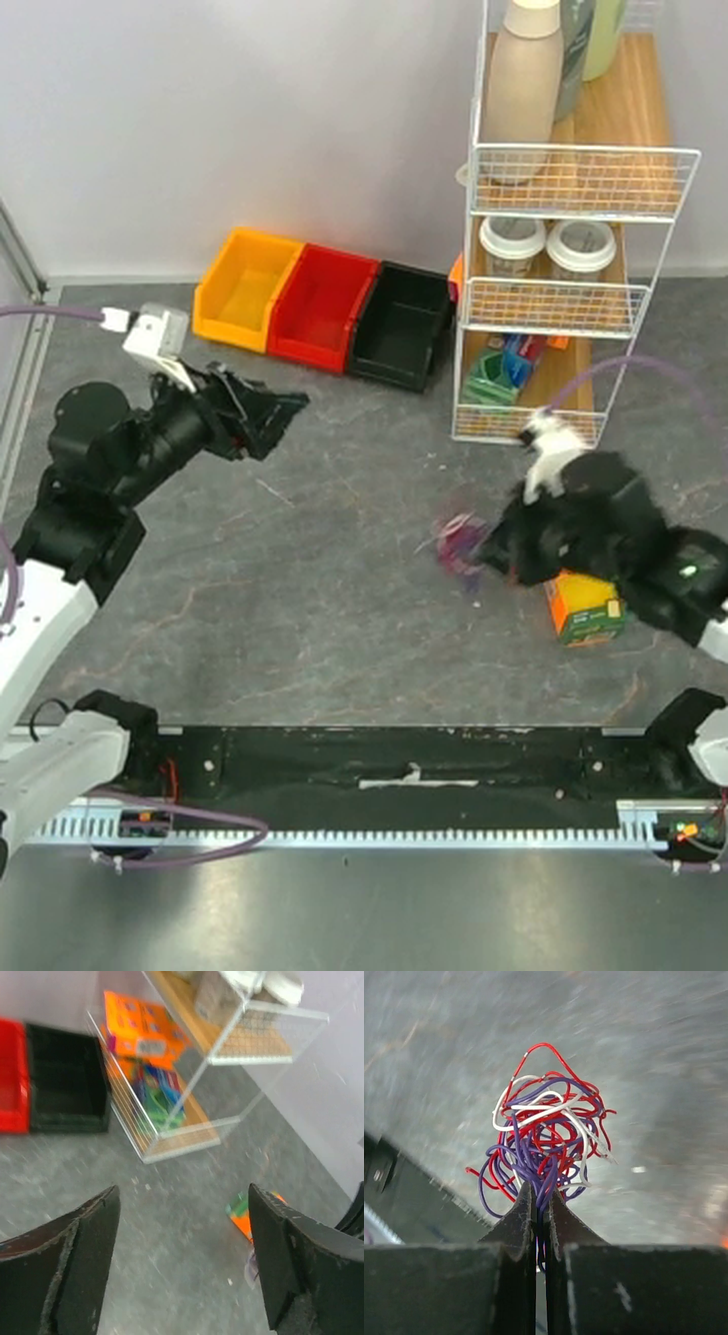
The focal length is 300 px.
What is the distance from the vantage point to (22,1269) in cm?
6.1

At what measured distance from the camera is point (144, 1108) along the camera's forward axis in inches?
19.79

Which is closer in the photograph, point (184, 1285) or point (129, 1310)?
point (129, 1310)

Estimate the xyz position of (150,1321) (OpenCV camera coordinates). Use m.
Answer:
(-0.042, 0.223, 0.390)

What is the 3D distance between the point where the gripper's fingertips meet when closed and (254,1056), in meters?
0.31

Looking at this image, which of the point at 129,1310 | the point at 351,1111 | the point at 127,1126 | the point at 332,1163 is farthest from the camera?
the point at 332,1163

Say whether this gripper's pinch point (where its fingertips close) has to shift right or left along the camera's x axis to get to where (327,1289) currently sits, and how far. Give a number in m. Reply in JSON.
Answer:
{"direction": "right", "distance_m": 0.032}

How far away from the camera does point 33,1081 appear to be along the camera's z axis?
1.395ft

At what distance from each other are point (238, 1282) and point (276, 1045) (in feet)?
1.24

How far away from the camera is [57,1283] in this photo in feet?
0.25

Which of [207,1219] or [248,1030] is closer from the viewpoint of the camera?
[248,1030]

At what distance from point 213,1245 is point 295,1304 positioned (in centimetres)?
42.9

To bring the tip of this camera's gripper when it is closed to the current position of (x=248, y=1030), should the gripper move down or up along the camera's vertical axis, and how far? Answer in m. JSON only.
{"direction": "up", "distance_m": 0.193}

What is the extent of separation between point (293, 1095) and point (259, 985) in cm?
52.9

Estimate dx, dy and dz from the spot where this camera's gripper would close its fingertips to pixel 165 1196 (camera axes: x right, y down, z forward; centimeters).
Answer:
(-2.8, 5.4, 35.8)

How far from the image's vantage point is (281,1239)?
0.313 ft

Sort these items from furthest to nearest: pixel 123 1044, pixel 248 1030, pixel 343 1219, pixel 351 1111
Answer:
1. pixel 351 1111
2. pixel 123 1044
3. pixel 248 1030
4. pixel 343 1219

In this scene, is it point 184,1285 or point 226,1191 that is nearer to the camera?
point 184,1285

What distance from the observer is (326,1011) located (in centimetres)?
71.0

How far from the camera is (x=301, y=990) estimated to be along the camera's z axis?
14.94 inches

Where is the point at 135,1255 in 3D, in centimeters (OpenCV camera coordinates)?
(-6.6, 14.9, 43.0)

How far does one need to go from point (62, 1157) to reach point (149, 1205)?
15.6 centimetres

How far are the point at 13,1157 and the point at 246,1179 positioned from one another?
427mm

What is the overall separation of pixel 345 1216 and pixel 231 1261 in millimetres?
223

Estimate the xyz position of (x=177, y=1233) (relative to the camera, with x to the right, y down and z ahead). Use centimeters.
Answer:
(-0.7, 13.0, 48.0)

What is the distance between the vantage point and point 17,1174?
1.371 ft

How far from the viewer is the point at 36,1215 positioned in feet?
1.31
